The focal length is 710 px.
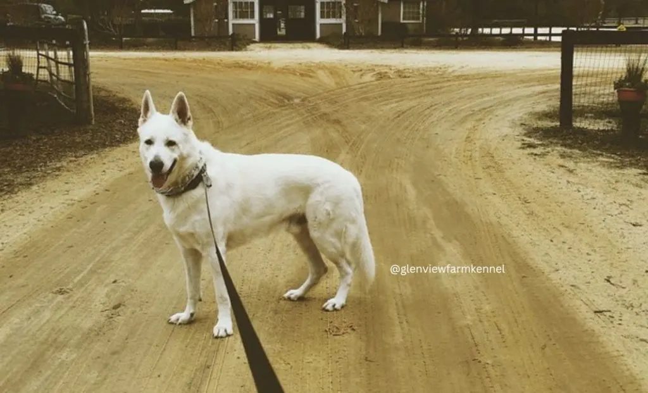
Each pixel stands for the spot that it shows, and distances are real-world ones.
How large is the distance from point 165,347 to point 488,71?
20736 mm

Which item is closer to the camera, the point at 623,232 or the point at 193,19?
the point at 623,232

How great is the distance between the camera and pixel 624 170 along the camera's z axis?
1069 centimetres

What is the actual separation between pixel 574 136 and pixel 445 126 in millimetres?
2526

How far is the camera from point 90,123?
15000 mm

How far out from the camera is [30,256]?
23.8 feet

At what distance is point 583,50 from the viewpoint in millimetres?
30062

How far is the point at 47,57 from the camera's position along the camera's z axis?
1628cm

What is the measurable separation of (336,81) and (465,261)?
14.5 metres

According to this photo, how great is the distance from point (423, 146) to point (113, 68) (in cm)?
1582

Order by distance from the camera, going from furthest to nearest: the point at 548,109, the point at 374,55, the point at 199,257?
the point at 374,55 > the point at 548,109 > the point at 199,257

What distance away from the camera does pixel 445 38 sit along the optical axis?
1567 inches

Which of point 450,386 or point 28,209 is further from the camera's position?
point 28,209

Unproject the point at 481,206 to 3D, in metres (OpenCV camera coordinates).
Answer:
(1.99, 0.13, 8.98)

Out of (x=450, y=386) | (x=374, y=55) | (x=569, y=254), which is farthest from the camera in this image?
(x=374, y=55)

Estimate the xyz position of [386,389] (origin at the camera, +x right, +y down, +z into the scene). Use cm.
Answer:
(41, 125, 460)

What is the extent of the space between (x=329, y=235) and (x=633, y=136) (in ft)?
30.1

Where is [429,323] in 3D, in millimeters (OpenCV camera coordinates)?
(833, 1000, 5590)

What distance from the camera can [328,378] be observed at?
4.73 metres

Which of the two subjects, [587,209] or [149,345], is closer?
[149,345]

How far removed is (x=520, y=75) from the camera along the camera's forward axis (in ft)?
75.2

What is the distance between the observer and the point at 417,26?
45438 millimetres

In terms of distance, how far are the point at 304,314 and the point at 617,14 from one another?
56756mm
